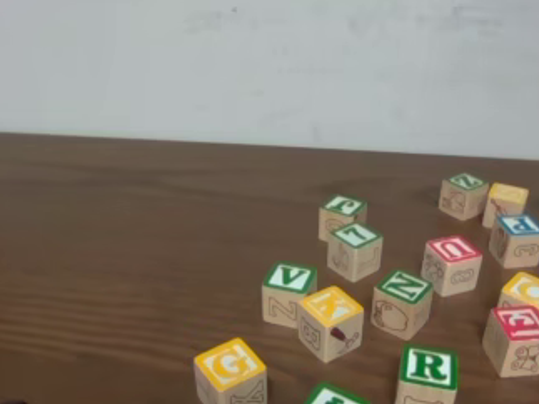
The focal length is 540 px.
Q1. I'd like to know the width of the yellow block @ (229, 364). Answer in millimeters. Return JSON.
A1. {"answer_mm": 28}

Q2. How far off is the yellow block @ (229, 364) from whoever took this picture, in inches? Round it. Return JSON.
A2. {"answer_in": 11}

